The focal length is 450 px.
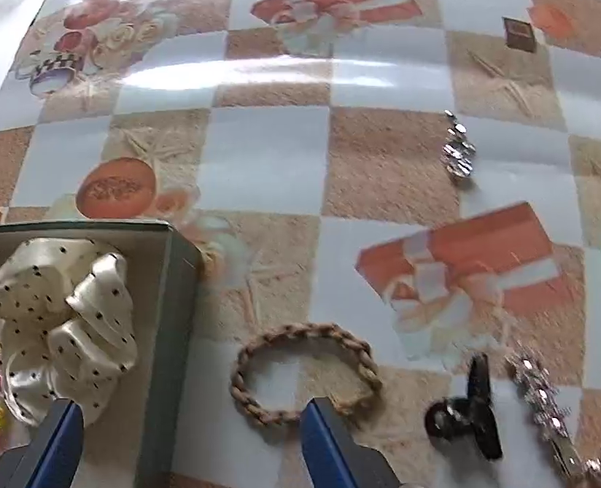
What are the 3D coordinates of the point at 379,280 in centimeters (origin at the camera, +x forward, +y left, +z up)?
(19.8, -3.6, -1.5)

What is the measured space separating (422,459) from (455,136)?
150 millimetres

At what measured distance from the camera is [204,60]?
0.846 feet

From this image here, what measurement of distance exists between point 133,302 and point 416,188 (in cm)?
14.0

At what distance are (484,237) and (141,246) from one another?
15.7cm

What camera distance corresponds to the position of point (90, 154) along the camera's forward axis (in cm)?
24.9

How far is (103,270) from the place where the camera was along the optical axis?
0.168m

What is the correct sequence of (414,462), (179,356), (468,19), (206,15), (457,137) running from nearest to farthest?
(414,462), (179,356), (457,137), (468,19), (206,15)

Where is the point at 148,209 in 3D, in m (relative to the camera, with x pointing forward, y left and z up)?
(0.229, 0.080, 0.019)

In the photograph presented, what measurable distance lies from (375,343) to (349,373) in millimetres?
17

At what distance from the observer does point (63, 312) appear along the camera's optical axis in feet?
0.634

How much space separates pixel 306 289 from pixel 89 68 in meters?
0.221

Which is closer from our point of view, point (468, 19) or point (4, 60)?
point (468, 19)

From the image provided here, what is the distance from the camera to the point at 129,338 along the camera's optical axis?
0.172 metres

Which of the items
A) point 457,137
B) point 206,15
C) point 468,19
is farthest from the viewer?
point 206,15

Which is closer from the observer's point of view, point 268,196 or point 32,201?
point 268,196

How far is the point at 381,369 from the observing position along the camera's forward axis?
0.607ft

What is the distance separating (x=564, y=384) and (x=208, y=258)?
17.9cm

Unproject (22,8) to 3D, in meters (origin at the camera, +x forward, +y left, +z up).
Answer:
(1.318, 0.987, 0.962)

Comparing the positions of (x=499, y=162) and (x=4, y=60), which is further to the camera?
(x=4, y=60)

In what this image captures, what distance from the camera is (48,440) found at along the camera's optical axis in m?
0.078

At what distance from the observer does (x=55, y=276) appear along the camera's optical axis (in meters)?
0.169

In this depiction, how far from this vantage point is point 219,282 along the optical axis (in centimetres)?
20.9
